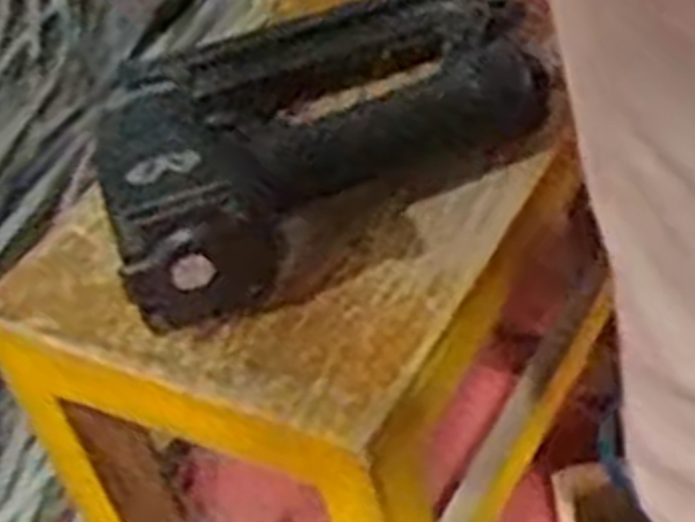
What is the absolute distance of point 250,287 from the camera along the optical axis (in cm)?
59.6

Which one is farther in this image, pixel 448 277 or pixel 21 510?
pixel 21 510

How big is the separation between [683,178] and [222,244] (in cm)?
32.2

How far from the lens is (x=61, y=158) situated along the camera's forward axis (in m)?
1.110

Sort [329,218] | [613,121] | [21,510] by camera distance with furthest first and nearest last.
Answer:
[21,510], [329,218], [613,121]

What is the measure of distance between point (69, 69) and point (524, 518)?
1.864ft

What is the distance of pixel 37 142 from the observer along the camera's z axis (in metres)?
1.120

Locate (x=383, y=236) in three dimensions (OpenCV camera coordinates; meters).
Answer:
(0.016, -0.010, 0.616)

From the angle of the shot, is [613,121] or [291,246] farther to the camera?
[291,246]

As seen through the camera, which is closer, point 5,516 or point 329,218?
point 329,218

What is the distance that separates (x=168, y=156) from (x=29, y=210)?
0.523 metres

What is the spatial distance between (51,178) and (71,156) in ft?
0.076

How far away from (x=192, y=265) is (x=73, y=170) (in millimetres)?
544

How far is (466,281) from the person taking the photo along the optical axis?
0.596 meters

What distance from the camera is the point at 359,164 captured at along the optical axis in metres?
0.629

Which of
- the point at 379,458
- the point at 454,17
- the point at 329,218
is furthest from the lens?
the point at 454,17

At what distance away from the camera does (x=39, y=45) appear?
1231mm

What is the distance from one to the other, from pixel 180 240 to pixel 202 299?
29mm

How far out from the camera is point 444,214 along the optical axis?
0.622m

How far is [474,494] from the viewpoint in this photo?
0.670m

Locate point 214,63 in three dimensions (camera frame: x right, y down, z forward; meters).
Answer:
(-0.062, -0.093, 0.671)

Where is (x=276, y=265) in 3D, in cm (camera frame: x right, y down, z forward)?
(-3.0, 0.2, 60.3)

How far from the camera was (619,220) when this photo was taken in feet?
1.039
